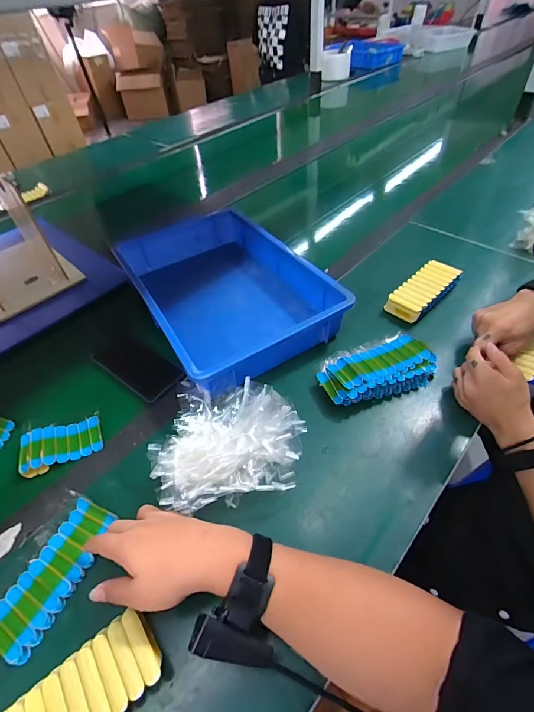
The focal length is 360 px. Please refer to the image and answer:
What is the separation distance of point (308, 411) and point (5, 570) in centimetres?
41.8

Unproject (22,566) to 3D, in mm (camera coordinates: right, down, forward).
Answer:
(-289, 249, 423)

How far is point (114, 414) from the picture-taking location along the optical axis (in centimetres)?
55.4

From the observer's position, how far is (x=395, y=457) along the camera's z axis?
0.487 m

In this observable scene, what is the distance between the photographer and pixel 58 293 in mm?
786

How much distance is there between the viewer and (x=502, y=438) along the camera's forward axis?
49.1 centimetres

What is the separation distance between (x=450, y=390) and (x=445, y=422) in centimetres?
5.1

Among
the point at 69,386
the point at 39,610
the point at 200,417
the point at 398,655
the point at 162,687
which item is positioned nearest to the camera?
the point at 398,655

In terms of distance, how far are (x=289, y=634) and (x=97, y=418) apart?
1.297ft

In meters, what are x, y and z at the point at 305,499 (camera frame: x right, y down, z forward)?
(0.048, 0.181, 0.452)

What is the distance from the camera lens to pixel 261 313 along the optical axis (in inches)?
26.99

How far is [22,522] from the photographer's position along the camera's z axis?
17.86 inches

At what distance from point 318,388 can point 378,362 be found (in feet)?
0.342

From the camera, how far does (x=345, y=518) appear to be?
437mm

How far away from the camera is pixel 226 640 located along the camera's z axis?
1.033ft

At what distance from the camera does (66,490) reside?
0.477 m

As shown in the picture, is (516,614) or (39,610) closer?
(39,610)

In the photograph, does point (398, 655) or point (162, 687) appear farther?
point (162, 687)

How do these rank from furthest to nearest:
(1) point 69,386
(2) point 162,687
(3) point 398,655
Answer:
1. (1) point 69,386
2. (2) point 162,687
3. (3) point 398,655

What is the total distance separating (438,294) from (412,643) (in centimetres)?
55.6

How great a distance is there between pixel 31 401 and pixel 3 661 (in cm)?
34.0

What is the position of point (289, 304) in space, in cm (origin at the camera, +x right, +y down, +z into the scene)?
(4.3, -10.1, 69.9)

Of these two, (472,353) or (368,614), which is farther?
(472,353)
